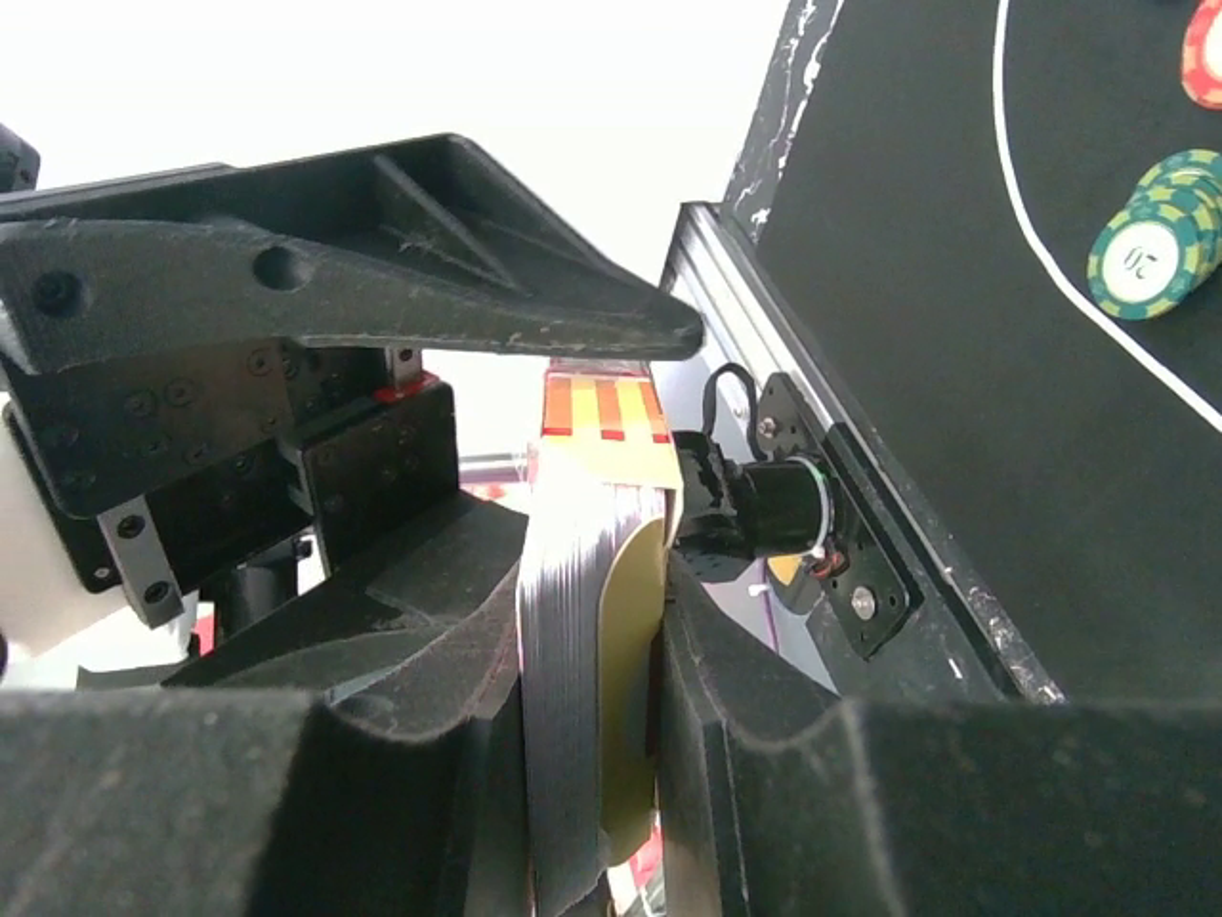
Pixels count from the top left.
### depth from camera for the green chip seen at (1148, 256)
In this image, the depth of the green chip seen at (1148, 256) is roughly 259mm.

### The green chip seen at (1148, 256): how wide?
The green chip seen at (1148, 256) measures 38mm across.

